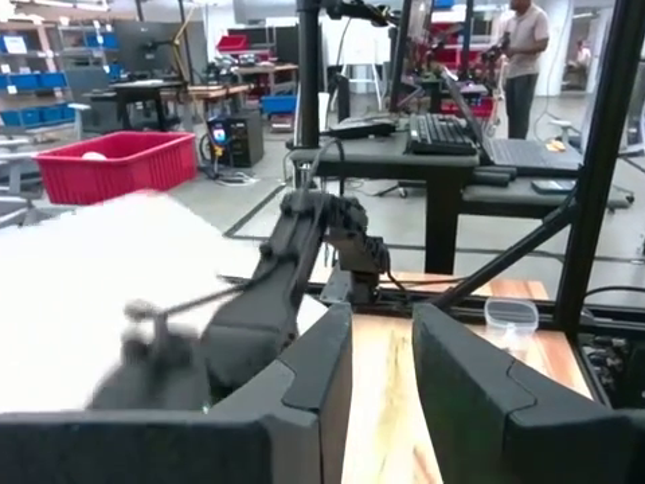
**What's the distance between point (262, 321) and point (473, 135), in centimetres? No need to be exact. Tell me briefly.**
Point (473, 135) lies at a distance from point (262, 321) of about 96 cm.

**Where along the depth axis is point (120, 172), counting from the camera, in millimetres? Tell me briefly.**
Relative to the camera, point (120, 172) sits at a depth of 1725 mm.

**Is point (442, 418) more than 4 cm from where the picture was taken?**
Yep

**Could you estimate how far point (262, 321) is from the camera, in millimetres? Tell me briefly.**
Point (262, 321) is at a depth of 280 mm.

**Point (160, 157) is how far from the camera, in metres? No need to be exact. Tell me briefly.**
Seen from the camera, point (160, 157) lies at a depth of 1.94 m.

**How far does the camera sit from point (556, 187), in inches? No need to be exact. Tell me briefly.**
The distance from the camera to point (556, 187) is 39 in.

